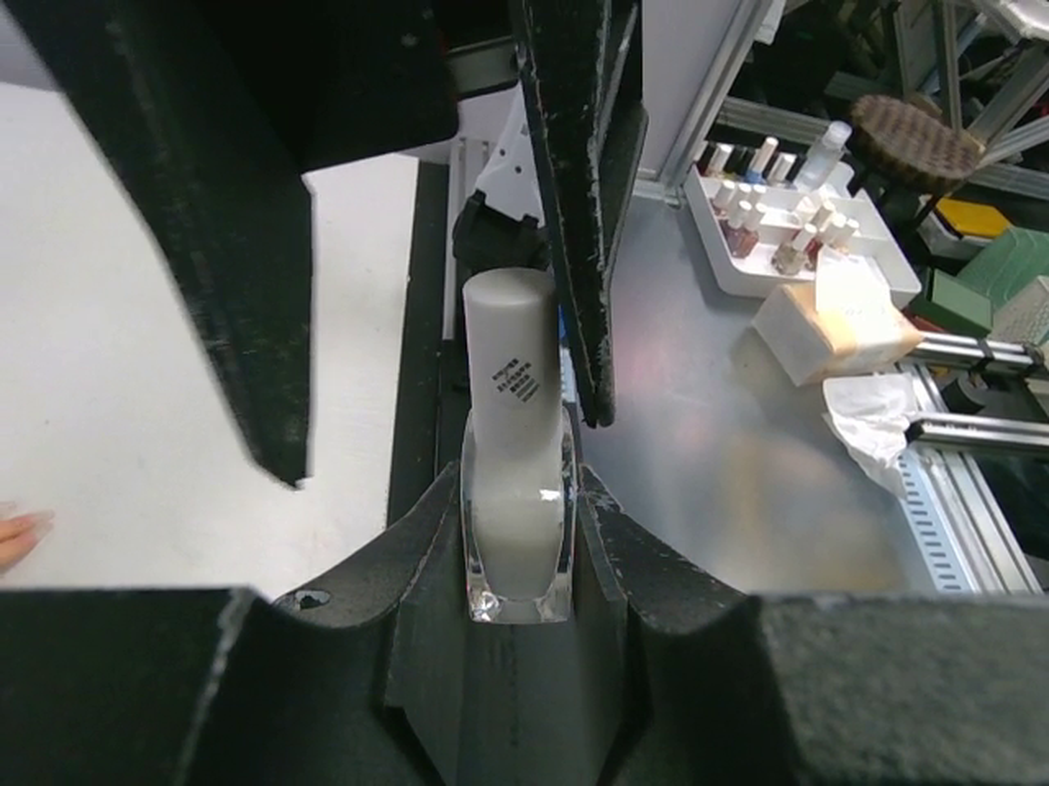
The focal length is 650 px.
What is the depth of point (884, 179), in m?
1.55
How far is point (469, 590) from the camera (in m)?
0.12
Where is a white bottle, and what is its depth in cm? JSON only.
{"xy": [520, 524], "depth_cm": 11.4}
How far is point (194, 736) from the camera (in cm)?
3.2
